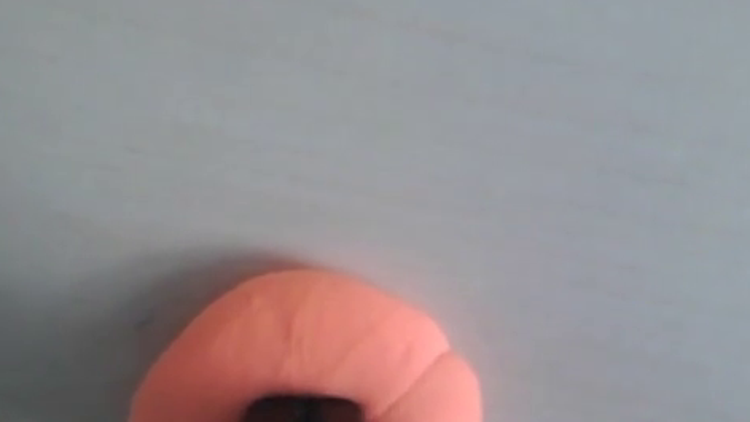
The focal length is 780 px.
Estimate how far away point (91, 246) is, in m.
0.118
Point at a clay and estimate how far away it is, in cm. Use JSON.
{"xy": [317, 349], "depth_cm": 11.0}
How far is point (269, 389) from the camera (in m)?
0.111
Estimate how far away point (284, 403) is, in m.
0.110
